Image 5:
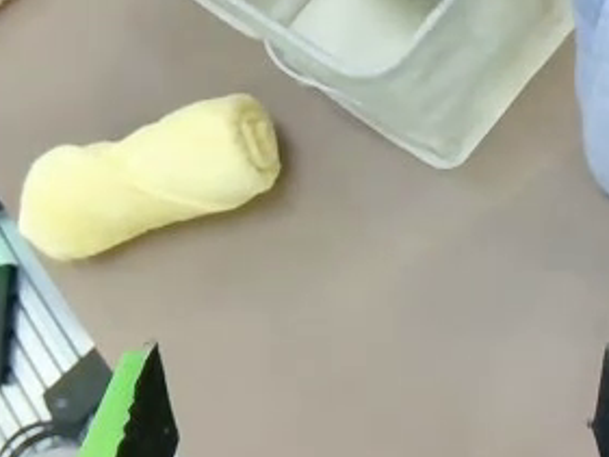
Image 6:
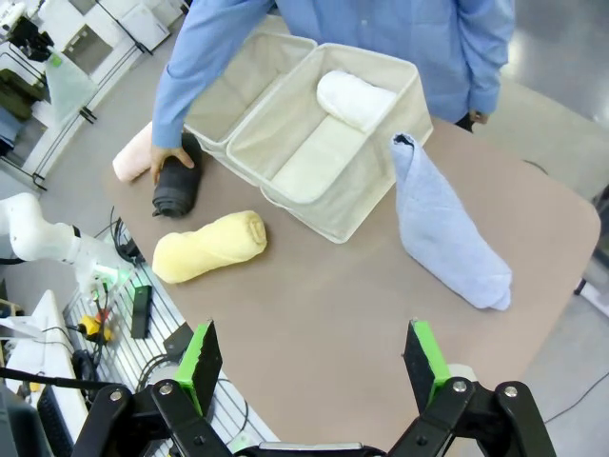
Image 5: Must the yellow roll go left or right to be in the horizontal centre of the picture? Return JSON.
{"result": "right"}
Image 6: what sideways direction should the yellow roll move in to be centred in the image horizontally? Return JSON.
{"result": "right"}
